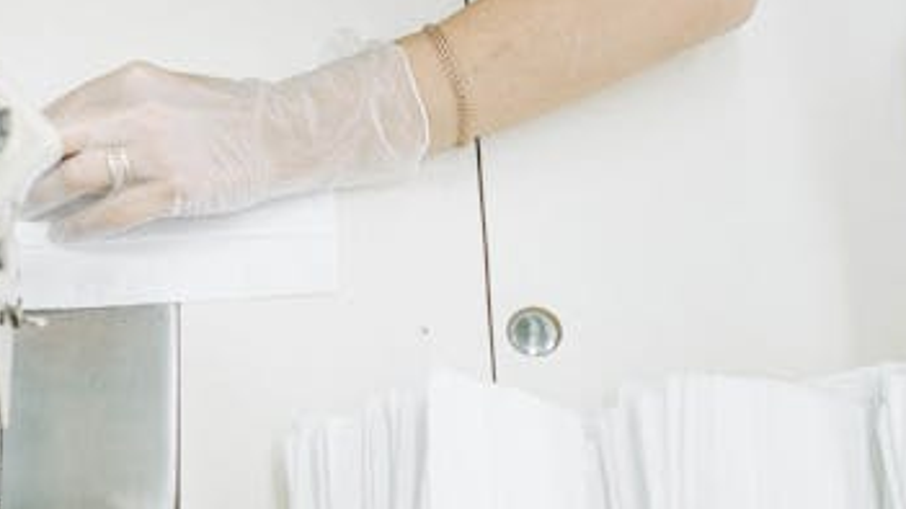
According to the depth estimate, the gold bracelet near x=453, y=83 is 111.1 centimetres from the camera.
